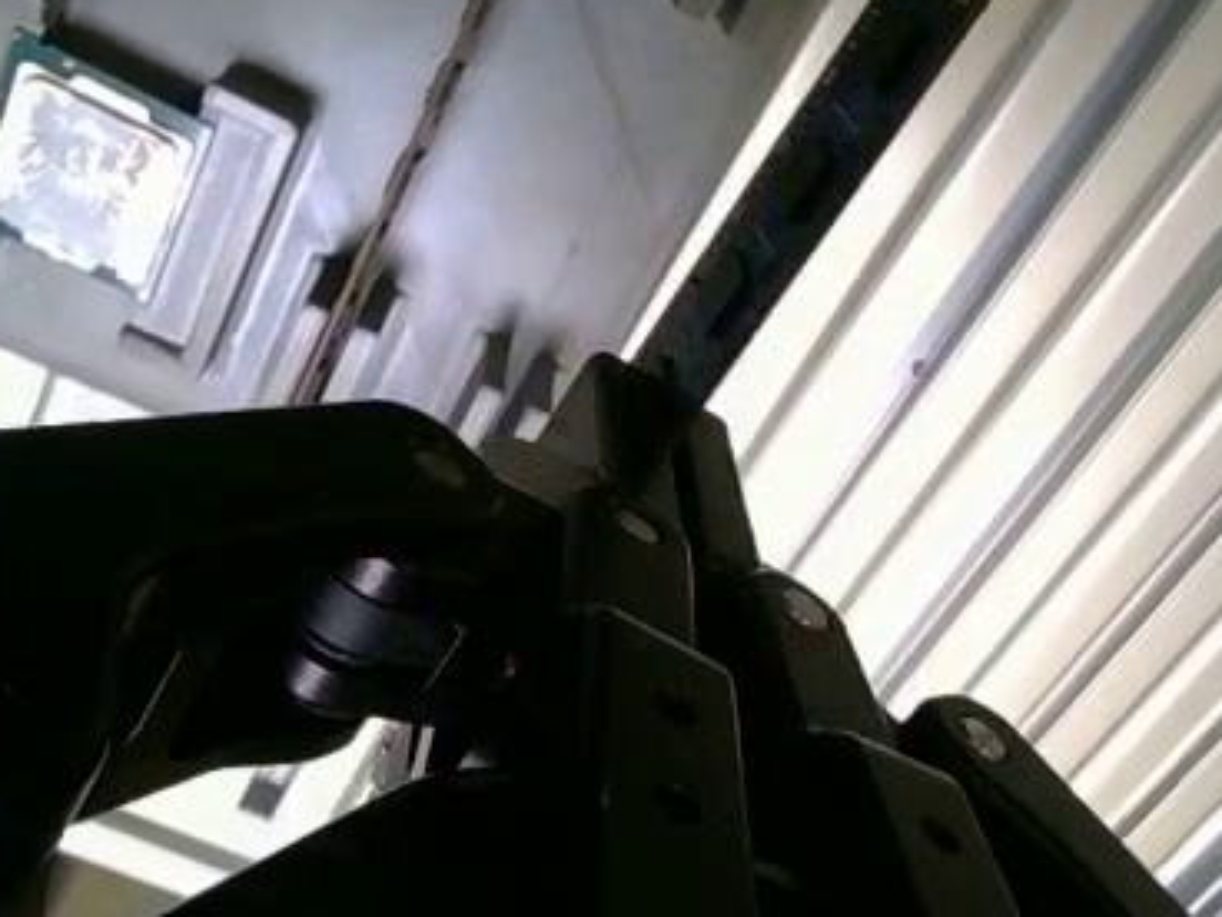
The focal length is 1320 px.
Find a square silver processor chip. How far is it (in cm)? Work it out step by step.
Location: (87, 161)
Edges: (44, 254), (120, 84)
Size in the image = sqrt((120 - 44)**2 + (254 - 84)**2) = 186 px
Real size ~ 3.5 cm
Depth = focal length * real size / size in the image = 1320 * 3.5 / 186 = 24.8 cm
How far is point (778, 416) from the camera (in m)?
0.28
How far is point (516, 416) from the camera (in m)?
0.26
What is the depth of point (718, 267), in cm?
14.9
